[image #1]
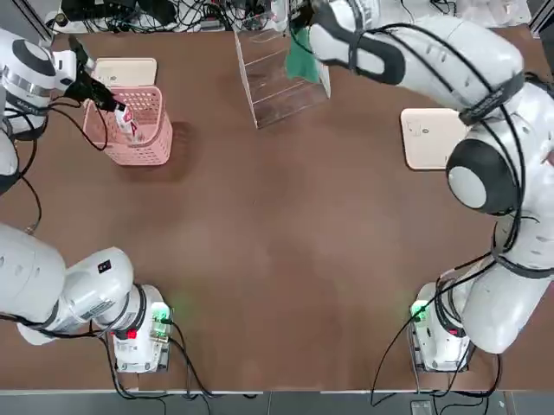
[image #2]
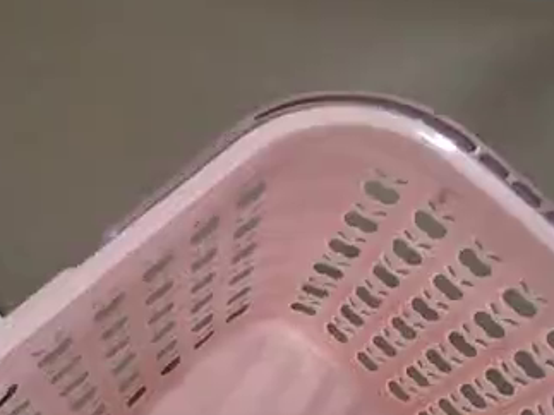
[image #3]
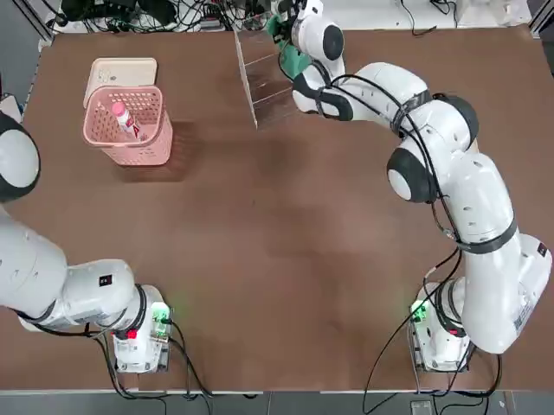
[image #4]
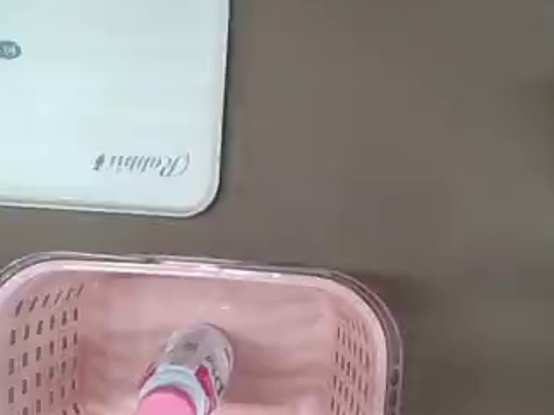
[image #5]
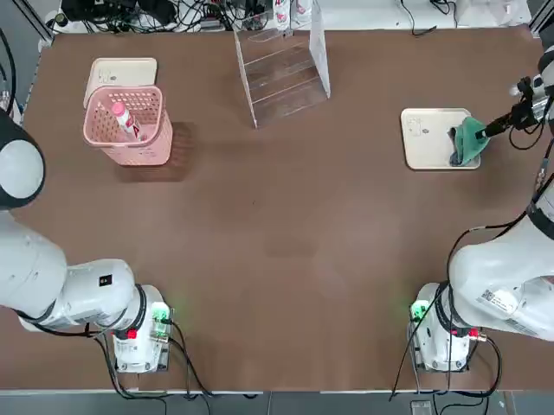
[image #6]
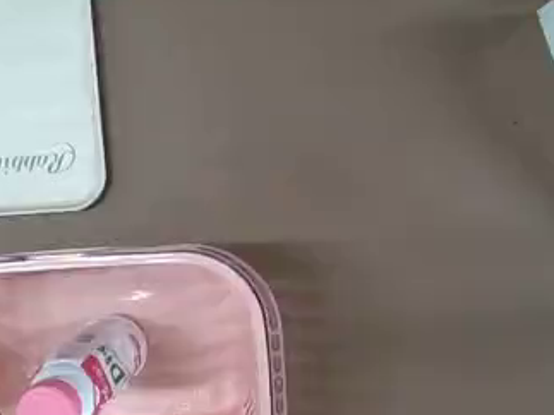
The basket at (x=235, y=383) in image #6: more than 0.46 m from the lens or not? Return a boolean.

True

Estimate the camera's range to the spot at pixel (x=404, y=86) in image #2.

0.472 m.

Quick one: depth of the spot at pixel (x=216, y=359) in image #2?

0.354 m.

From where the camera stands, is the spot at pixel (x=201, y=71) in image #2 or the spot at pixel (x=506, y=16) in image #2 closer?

The spot at pixel (x=201, y=71) in image #2.

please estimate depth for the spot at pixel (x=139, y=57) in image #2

0.447 m.

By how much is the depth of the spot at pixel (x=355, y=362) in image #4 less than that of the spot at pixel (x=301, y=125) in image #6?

0.097 m.

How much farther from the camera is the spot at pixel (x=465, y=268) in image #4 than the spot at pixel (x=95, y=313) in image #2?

0.411 m.

